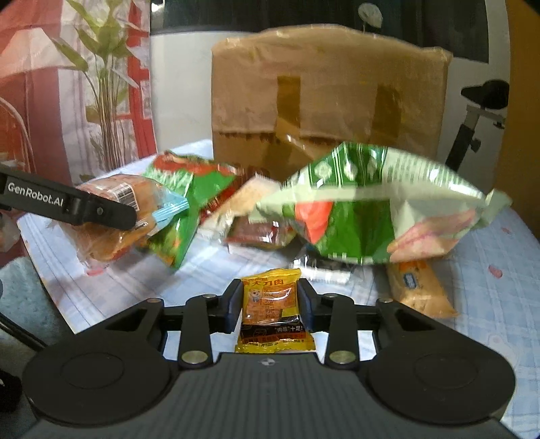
which of the spot at pixel [162, 379] and the orange packet near [419, 287] does the camera see from farther away

The orange packet near [419, 287]

which of the spot at pixel [185, 274] and the green-and-white bag near [354, 209] does the camera see from farther away

The spot at pixel [185, 274]

which of the spot at pixel [218, 35] and the small yellow snack packet near [272, 297] does the camera see from farther away

The spot at pixel [218, 35]

which of the spot at pixel [347, 172] and the spot at pixel [162, 25] does the camera see from farther away

The spot at pixel [162, 25]

which of the spot at pixel [136, 51] and the spot at pixel [100, 252] does the camera see from farther away

The spot at pixel [136, 51]

